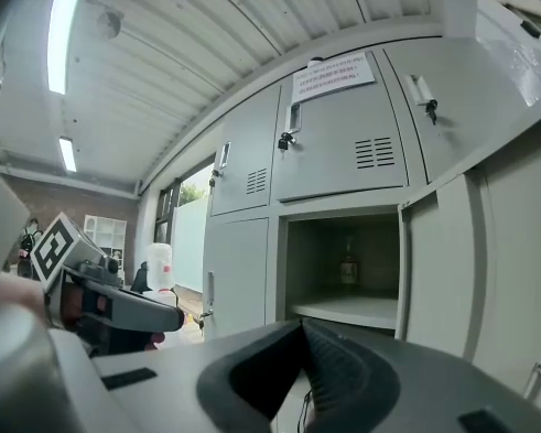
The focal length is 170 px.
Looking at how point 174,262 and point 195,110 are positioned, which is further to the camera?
point 174,262

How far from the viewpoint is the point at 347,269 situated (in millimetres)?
548

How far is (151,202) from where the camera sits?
3.626 metres

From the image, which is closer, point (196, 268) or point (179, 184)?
point (196, 268)

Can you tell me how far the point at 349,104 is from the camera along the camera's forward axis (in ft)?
1.032

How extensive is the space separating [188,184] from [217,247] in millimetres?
2936

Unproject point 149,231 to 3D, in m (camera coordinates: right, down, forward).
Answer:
(-2.820, 0.279, 3.540)

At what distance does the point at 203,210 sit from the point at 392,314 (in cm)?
246.6

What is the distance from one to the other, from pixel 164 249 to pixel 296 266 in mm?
1737

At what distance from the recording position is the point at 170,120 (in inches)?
81.70

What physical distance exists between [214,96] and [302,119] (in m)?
1.907

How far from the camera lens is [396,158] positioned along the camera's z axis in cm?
23.7

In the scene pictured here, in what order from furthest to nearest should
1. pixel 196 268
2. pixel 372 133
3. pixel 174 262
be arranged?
pixel 174 262
pixel 196 268
pixel 372 133

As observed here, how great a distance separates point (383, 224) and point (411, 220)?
1.299ft

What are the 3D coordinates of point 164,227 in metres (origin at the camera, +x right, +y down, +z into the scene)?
(-2.190, 0.176, 3.253)

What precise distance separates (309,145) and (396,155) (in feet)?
0.594

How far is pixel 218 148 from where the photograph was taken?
2.108 feet

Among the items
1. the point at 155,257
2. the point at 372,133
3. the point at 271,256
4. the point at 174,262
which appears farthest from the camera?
the point at 174,262

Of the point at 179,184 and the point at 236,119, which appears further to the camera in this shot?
the point at 179,184

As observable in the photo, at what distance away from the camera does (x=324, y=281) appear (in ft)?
2.000

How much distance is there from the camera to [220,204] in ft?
1.760

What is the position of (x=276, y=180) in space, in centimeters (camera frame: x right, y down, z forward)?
(1.2, -8.9, 40.5)

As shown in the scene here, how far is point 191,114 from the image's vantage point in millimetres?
1995
